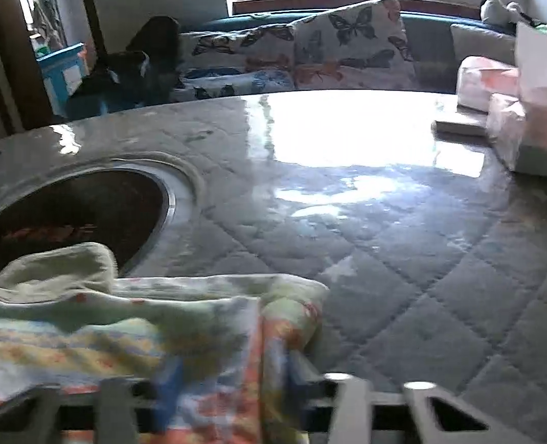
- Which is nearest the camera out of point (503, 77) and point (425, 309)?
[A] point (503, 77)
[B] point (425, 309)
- [B] point (425, 309)
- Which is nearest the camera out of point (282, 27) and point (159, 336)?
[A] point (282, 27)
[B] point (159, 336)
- [B] point (159, 336)
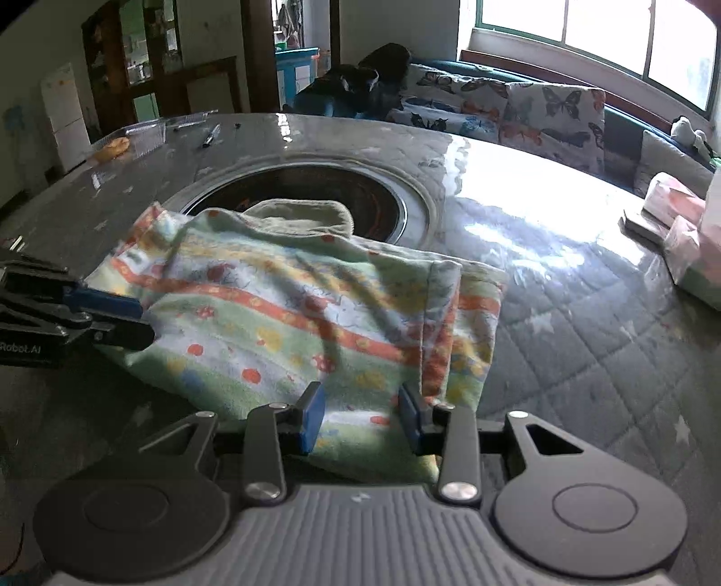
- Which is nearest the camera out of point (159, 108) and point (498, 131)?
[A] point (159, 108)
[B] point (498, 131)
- [B] point (498, 131)
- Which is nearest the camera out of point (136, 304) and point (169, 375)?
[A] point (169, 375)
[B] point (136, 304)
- [A] point (169, 375)
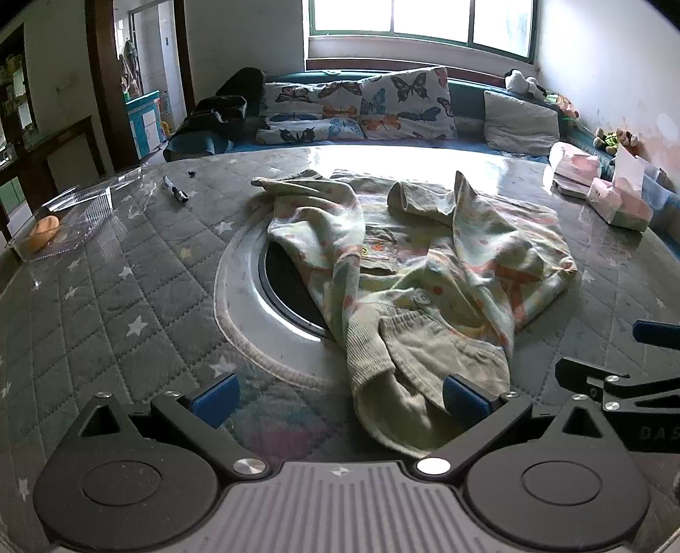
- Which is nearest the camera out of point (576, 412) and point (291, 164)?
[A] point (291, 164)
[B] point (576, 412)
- [B] point (576, 412)
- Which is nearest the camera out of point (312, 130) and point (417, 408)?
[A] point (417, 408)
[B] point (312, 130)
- [A] point (417, 408)
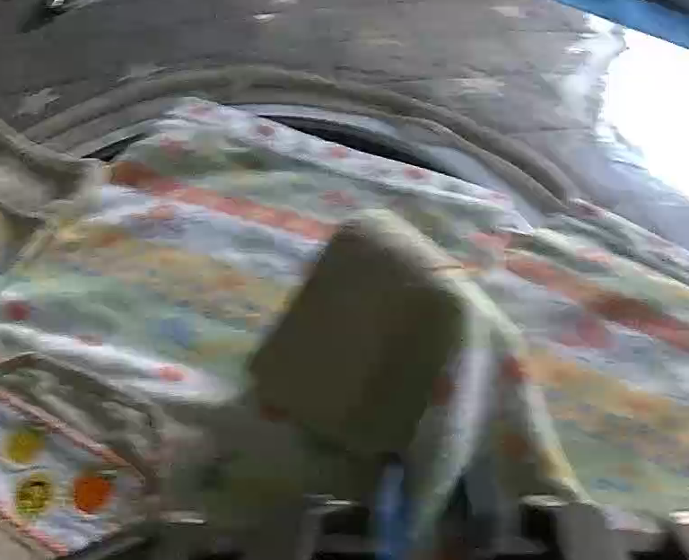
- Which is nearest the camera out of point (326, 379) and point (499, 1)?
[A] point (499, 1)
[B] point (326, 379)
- [B] point (326, 379)
